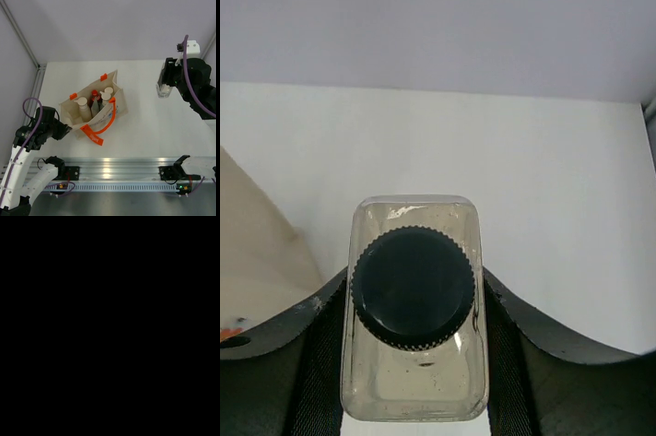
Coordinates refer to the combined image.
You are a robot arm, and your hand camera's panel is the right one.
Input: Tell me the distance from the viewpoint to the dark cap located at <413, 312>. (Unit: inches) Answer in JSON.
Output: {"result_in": 3.9}
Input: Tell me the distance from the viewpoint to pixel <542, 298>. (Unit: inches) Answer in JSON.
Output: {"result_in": 21.5}
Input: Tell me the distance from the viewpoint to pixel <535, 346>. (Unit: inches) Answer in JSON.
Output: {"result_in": 2.8}
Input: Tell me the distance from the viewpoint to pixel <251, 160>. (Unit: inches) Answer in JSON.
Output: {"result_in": 24.7}
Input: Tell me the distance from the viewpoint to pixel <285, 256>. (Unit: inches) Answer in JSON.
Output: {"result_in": 18.9}
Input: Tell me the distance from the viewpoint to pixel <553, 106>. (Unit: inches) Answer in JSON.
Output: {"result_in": 27.4}
